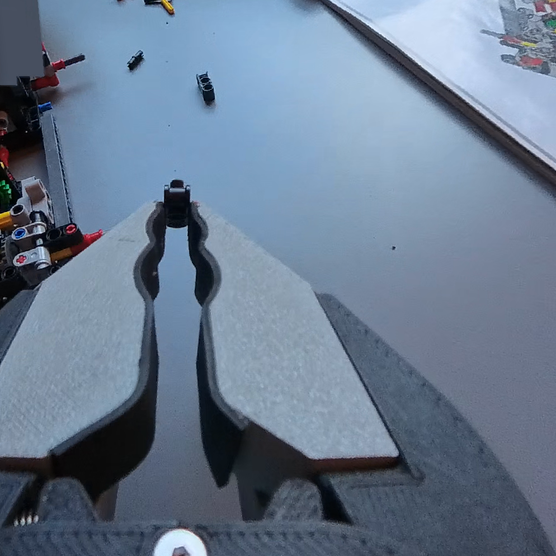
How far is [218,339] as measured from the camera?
3.33 inches

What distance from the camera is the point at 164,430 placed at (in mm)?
168

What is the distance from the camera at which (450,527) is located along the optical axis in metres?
0.065

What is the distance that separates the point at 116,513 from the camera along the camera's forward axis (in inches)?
6.01

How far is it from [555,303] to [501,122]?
10.0cm

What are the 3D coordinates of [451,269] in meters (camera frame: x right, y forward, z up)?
(0.067, 0.208, 0.004)

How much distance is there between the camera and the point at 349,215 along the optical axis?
0.737 ft

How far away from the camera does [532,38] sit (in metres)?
0.288

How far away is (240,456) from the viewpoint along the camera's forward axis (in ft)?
0.239

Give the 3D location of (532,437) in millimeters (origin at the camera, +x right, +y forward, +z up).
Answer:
(78, 173, -51)

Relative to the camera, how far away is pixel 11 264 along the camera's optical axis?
179mm

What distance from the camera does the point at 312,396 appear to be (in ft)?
0.256

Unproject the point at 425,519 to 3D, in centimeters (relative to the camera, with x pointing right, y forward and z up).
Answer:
(1.7, 6.5, -3.0)
